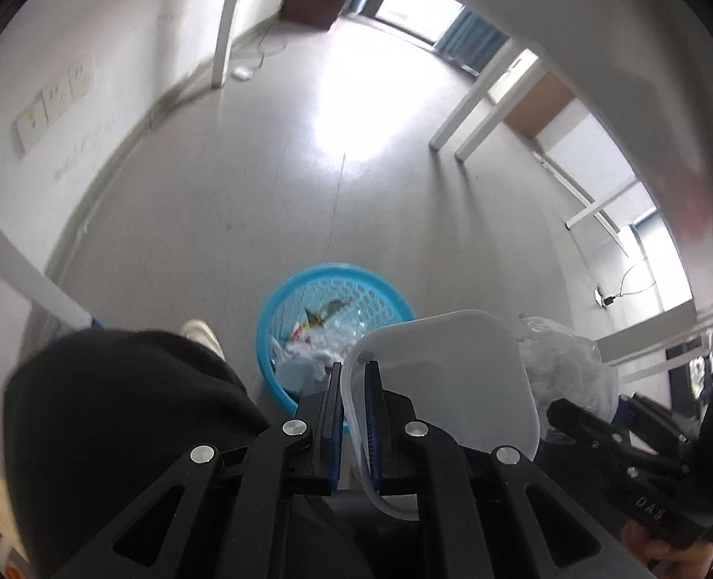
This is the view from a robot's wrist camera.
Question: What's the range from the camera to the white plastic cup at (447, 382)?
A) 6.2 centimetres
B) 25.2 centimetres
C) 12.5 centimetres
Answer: C

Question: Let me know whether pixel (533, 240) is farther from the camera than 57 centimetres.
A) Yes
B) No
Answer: A

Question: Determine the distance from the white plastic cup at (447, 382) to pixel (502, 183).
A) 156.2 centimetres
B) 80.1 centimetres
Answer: A

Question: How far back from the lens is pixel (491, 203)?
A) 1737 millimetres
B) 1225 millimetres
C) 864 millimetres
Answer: B

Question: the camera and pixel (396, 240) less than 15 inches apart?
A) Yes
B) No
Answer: B

